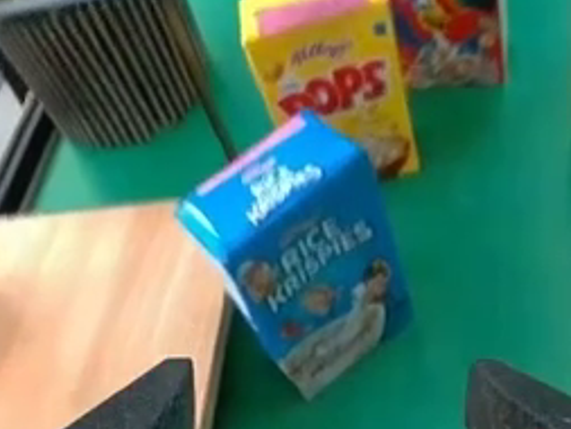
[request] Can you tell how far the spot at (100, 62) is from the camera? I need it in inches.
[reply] Somewhere near 19.0 in.
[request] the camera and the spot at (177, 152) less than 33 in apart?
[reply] yes
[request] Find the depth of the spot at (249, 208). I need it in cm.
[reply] The spot at (249, 208) sits about 28.2 cm away.
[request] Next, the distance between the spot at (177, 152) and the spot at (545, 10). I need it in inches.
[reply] That's roughly 10.5 in.
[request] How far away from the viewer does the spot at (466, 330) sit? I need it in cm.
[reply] The camera is 36.2 cm from the spot at (466, 330).
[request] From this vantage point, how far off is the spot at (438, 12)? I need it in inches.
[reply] About 17.3 in from the camera.
